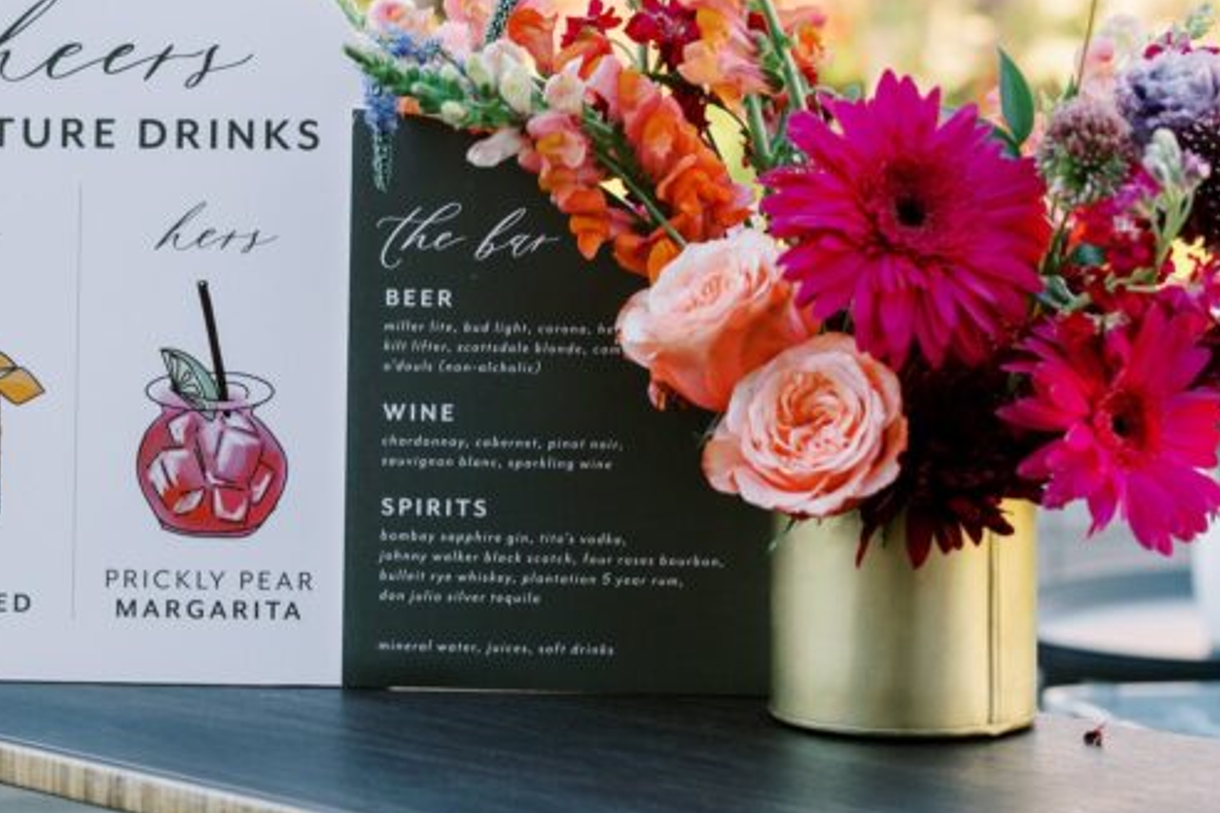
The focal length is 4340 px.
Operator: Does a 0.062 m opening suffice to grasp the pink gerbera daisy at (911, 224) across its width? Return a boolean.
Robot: false
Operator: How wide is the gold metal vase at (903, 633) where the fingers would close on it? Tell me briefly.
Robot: 0.1 m
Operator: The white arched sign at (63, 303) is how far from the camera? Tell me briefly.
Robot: Approximately 2.0 m.
